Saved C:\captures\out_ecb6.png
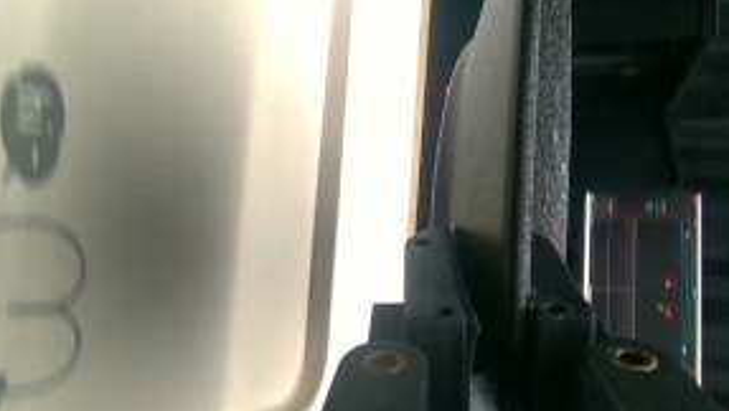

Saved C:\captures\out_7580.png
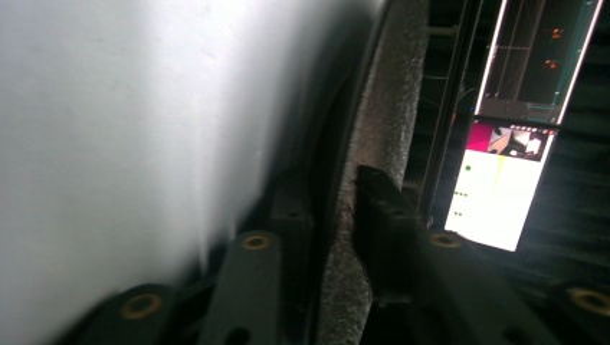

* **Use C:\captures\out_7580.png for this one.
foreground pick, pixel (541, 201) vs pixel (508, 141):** pixel (508, 141)
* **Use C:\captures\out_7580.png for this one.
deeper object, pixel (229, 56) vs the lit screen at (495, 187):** the lit screen at (495, 187)
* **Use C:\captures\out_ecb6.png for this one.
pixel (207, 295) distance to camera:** 23.4cm
